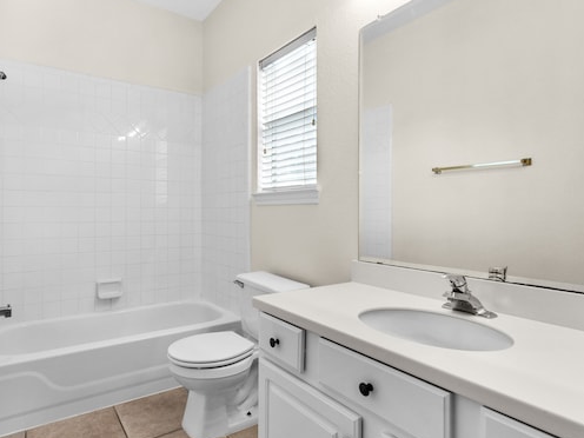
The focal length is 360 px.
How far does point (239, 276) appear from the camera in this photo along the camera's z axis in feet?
7.10

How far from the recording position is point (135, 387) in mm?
2079

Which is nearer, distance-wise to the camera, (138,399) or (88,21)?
(138,399)

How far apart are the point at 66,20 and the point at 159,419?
275 centimetres

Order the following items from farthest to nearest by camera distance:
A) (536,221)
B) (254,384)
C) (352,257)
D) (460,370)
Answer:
(254,384)
(352,257)
(536,221)
(460,370)

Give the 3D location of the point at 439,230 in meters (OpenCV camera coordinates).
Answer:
(0.53, 0.04, 1.35)

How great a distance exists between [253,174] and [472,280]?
1.57 metres

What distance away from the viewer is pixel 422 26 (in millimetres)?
1426

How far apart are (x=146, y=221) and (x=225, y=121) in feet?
3.36

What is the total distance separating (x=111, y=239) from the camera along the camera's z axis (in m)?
2.65

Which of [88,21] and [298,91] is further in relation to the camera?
[88,21]

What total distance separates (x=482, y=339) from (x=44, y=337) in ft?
8.64

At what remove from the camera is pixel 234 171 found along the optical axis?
2.62m

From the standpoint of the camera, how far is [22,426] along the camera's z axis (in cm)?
173

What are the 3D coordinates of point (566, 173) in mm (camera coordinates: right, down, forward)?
(750, -124, 1052)

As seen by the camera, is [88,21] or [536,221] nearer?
[536,221]

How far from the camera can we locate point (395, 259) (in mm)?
1496

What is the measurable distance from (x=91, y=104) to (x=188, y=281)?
1.60 m

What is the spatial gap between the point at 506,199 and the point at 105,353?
209 cm

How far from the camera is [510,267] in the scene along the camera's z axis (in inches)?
46.1

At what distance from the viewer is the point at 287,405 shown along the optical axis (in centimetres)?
119

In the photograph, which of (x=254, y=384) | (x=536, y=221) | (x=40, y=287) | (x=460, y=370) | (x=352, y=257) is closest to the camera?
(x=460, y=370)

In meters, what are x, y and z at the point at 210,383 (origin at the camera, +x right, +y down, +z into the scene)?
(-0.39, 0.77, 1.65)
